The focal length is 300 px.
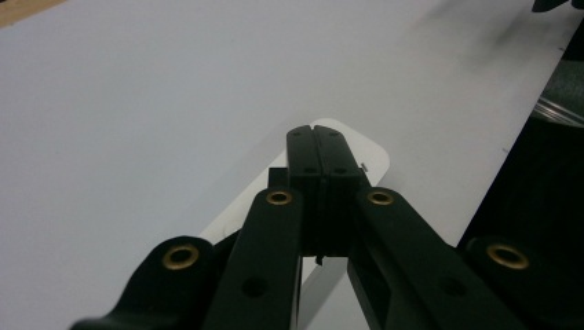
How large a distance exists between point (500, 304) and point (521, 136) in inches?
12.46

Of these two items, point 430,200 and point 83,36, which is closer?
point 430,200

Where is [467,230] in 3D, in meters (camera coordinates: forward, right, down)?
(0.229, 0.135, 0.050)

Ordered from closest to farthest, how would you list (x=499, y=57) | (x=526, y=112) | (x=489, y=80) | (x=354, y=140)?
1. (x=354, y=140)
2. (x=526, y=112)
3. (x=489, y=80)
4. (x=499, y=57)

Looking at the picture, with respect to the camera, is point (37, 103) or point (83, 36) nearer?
point (37, 103)

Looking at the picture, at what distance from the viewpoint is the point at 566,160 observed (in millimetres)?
275

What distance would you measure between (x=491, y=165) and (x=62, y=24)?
49.2 cm

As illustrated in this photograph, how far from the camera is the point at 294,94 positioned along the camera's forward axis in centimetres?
29.5

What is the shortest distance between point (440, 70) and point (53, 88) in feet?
1.310

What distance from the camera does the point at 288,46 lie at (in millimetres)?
338

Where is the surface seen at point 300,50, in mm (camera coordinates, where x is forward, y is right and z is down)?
(334, 10, -129)

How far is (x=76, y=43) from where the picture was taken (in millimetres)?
340

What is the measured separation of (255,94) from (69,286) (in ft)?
0.694

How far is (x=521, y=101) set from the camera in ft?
0.961

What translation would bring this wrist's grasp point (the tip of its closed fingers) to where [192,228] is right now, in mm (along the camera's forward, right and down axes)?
(111, -78, 51)

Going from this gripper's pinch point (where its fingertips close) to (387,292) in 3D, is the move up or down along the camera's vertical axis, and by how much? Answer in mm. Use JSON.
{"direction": "down", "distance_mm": 33}

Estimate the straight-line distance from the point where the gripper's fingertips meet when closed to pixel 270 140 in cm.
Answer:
15.9

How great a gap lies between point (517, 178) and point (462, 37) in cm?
18.2

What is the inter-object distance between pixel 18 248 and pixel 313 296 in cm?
20.9

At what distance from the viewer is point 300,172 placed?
3.44 inches

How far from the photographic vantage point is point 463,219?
0.224 meters

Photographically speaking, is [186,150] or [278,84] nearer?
[186,150]

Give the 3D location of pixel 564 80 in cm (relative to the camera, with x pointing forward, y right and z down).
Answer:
(125.7, 115.1, -36.0)

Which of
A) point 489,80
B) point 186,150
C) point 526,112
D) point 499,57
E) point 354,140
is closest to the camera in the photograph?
point 354,140

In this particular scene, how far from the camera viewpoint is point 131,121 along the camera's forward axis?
27.5 cm

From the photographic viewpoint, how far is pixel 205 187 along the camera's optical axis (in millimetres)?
237

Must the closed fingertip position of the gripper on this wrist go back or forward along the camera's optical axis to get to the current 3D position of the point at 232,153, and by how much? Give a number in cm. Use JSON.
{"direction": "forward", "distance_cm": 14.8}
